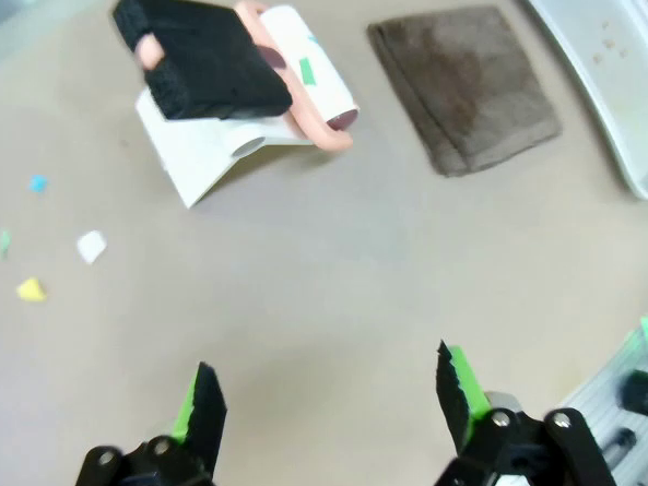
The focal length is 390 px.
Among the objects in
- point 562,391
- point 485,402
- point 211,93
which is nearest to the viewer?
point 485,402

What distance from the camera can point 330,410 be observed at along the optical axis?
0.310m

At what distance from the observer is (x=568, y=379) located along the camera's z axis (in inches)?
14.03

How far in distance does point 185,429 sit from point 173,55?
153 millimetres

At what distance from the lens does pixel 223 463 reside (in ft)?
0.952

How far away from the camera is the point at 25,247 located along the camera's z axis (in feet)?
0.894

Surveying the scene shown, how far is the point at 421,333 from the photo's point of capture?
1.074 feet

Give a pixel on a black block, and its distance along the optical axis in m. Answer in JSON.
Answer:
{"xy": [203, 54], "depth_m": 0.174}

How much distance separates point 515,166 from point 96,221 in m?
0.385

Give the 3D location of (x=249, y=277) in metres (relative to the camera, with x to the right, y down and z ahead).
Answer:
(-0.059, 0.027, 0.306)

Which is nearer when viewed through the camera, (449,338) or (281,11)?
(281,11)

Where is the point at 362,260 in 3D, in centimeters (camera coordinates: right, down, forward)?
(3.1, 1.4, 32.2)

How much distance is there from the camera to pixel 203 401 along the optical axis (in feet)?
0.379

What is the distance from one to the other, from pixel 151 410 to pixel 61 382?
8.5 cm

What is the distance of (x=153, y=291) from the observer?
291mm

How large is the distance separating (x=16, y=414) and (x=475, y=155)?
0.481 metres

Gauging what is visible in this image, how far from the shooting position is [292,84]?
24.4cm
